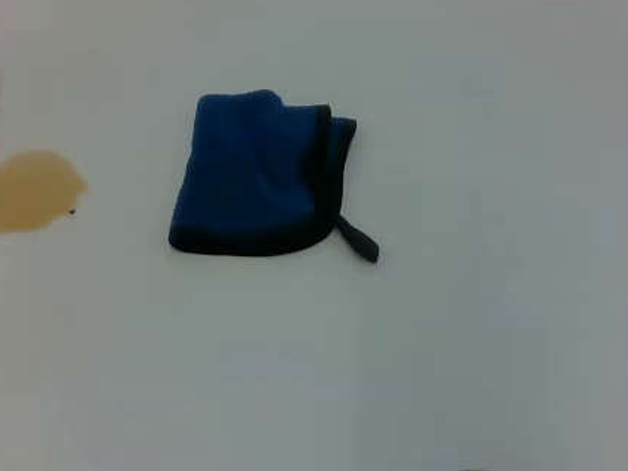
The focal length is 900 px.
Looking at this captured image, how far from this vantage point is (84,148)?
0.623 metres

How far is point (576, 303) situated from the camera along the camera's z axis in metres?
0.539

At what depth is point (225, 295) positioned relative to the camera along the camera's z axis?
0.551 m

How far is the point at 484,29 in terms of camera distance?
0.673 meters

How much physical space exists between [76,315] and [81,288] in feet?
0.062

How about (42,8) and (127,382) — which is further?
(42,8)

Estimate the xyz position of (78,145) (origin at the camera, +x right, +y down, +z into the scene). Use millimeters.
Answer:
(-161, -61, 624)

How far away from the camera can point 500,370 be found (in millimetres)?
515

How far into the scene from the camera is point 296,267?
1.839ft

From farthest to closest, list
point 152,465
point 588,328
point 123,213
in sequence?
point 123,213
point 588,328
point 152,465

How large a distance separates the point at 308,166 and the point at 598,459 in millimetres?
254

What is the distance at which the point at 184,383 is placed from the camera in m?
0.517

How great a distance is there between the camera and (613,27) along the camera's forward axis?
66.8cm

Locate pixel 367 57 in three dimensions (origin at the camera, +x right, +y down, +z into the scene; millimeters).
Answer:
(38, -128, 662)

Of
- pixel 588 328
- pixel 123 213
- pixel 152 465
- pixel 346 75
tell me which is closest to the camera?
pixel 152 465

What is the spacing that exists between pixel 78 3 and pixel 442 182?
1.046 ft

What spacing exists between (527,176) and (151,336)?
26.1cm

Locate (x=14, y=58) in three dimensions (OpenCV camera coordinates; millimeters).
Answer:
(-219, -129, 673)

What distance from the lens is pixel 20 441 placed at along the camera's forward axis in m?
0.501

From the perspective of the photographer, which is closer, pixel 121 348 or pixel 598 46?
pixel 121 348

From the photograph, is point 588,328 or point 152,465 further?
point 588,328

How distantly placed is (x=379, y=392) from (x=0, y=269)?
249 mm

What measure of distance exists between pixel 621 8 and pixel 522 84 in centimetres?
10.7
